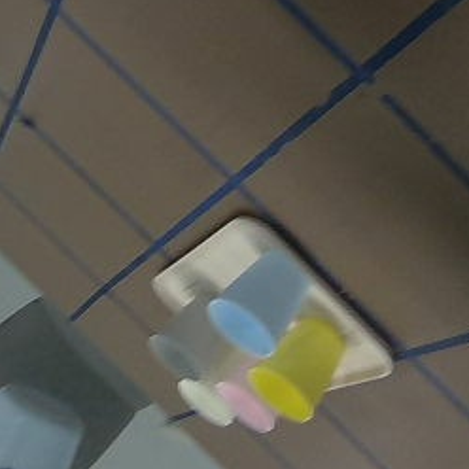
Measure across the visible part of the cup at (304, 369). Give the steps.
True span ≈ 10.3 cm
Endpoints: (269, 405), (340, 334)
Apparent span = √((340 − 269)² + (405 − 334)²) = 100 px
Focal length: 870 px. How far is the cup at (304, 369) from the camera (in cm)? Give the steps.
Distance = focal length × true span ÷ apparent span = 870 × 10.3 ÷ 100 = 89.6 cm
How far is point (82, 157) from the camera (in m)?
1.014
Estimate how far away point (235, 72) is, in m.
0.718
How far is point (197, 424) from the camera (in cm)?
141.7
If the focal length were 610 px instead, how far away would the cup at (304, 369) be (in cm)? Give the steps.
Distance = focal length × true span ÷ apparent span = 610 × 10.3 ÷ 100 = 62.8 cm
